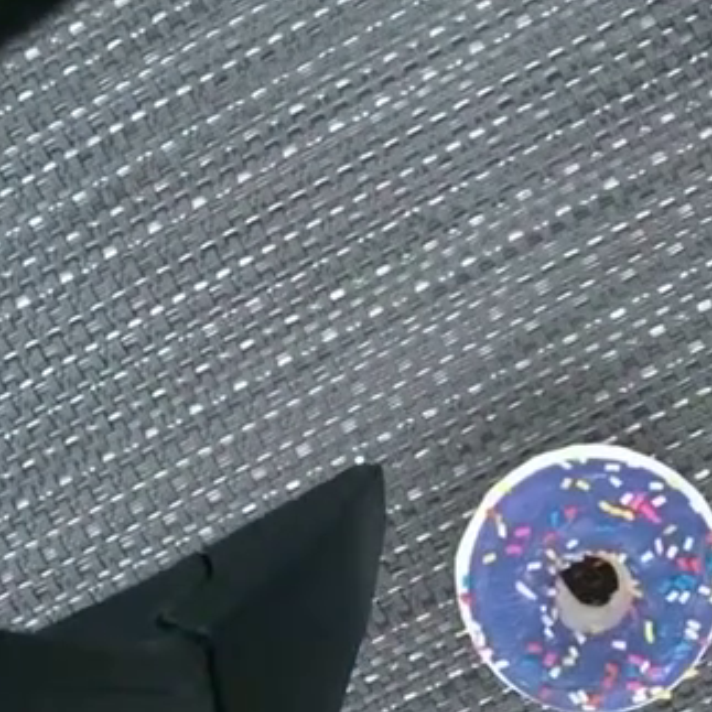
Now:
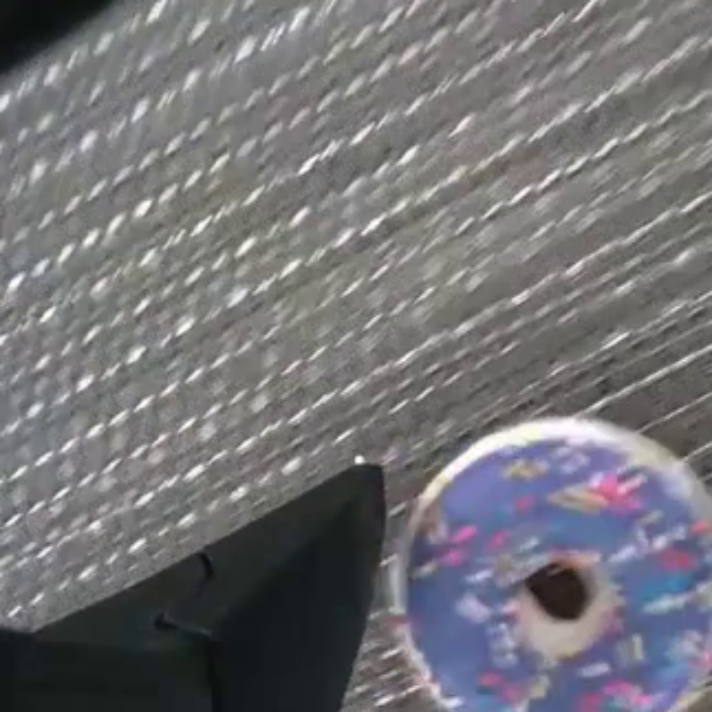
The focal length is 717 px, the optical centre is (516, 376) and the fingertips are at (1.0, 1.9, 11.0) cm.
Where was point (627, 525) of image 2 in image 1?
[647, 535]
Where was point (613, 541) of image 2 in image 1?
[636, 546]
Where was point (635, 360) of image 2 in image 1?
[665, 390]
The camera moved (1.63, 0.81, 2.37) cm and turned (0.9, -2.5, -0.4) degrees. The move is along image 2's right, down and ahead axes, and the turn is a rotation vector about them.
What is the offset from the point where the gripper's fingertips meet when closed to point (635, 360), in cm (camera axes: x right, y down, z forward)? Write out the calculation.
Same point in image 1: (665, 390)
Lens distortion: small
Corrected for the turn = (665, 390) rotated by (-0.9, 2.5, 0.4) degrees = (698, 403)
Disparity in x = 698 - 635 = 63 px
Pixels from centre = 698 - 516 = 182 px
Depth = (focal length * move right - pixels from centre * move ahead) / disparity = (717 * 1.63 - 182 * 2.37) / 63 = (1168.71 - 431.34) / 63 = 737.37 / 63 = 11.7 cm
Right of the camera = (x - centre x) * depth / focal length = (635 - 516) * 11.7 / 717 = 1.9 cm
Down from the camera = (y - centre y) * depth / focal length = (360 - 376) * 11.7 / 717 = -0.3 cm
Offset = (right, down, depth) - fingertips = (1.9, -0.3, 11.7) - (1.0, 1.9, 11.0) = (0.9, -2.2, 0.7) cm
Between the fingers? maybe
